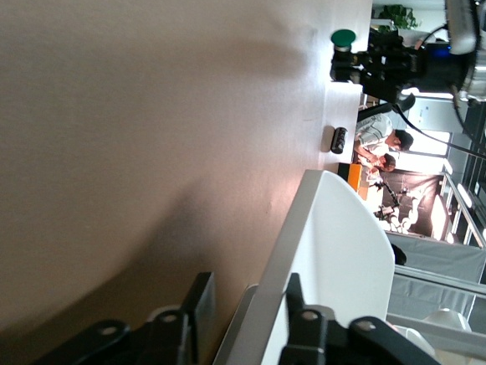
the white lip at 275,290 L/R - Right.
